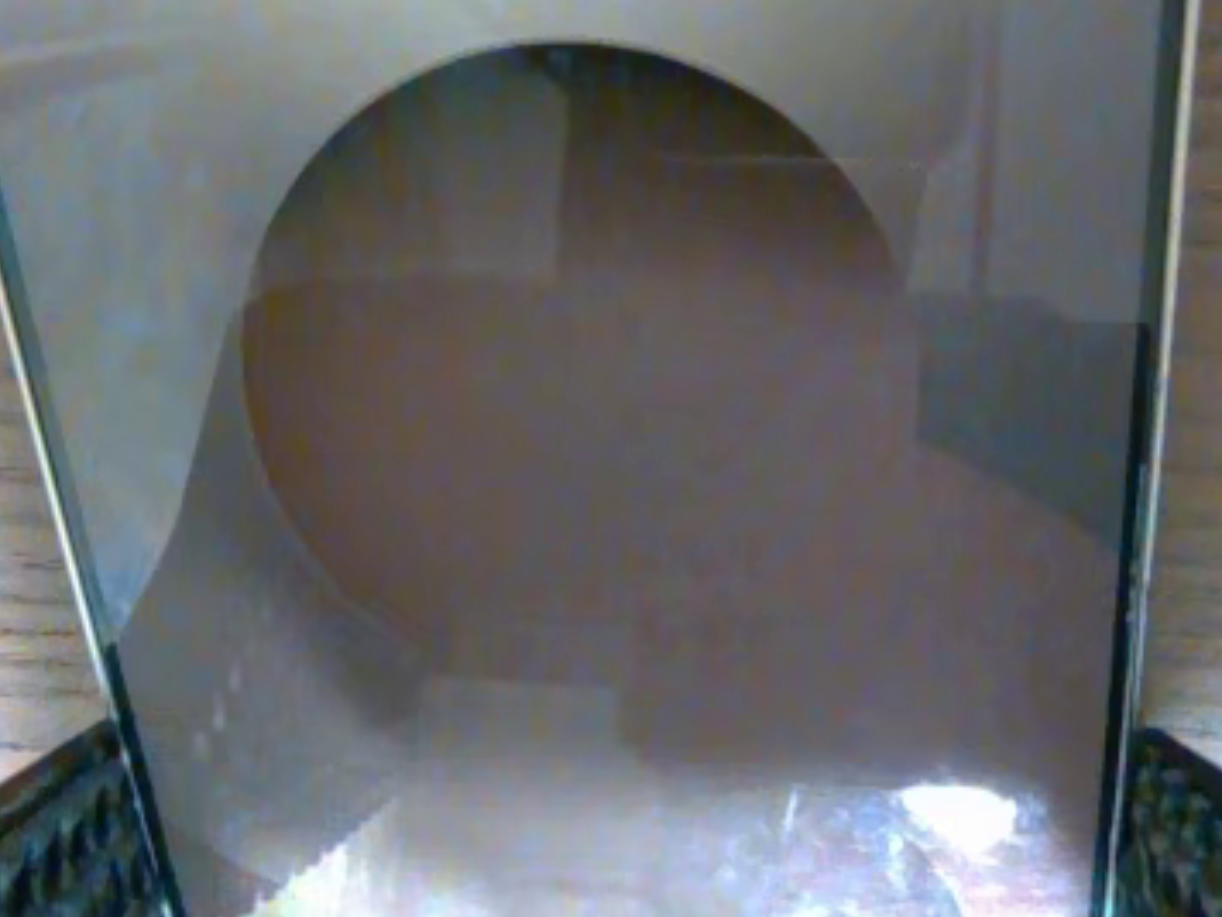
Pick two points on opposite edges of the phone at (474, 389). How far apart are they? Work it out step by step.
Actual span ≈ 8.6 cm
Endpoints: (25, 389), (1158, 389)
Apparent span = 1158 − 25 = 1133 px
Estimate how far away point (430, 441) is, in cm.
8.5
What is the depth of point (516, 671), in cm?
9.1
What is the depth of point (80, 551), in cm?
8.9
